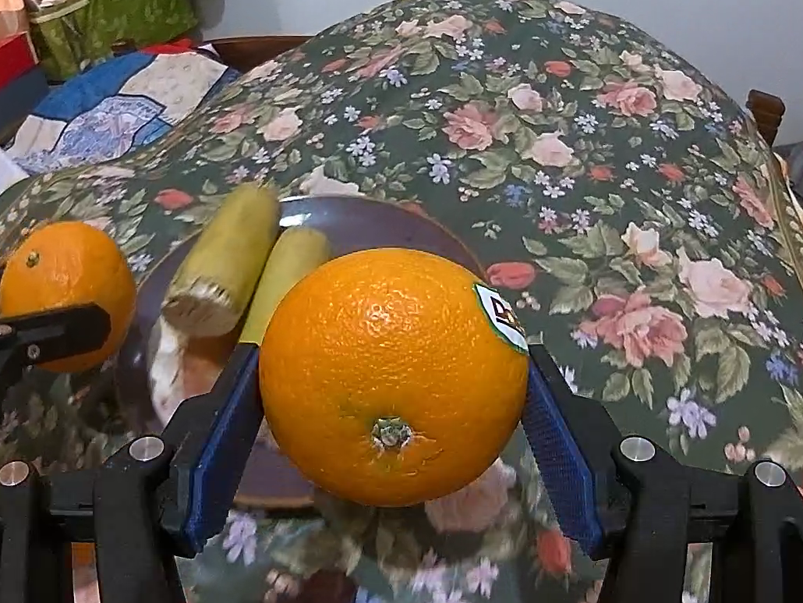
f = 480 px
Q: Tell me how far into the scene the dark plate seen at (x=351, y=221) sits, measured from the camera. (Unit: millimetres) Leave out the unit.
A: 288
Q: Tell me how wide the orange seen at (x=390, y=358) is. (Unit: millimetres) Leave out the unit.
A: 58
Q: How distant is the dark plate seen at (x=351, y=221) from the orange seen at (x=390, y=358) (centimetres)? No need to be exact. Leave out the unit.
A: 20
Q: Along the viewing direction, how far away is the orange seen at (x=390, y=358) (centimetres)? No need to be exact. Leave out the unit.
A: 9
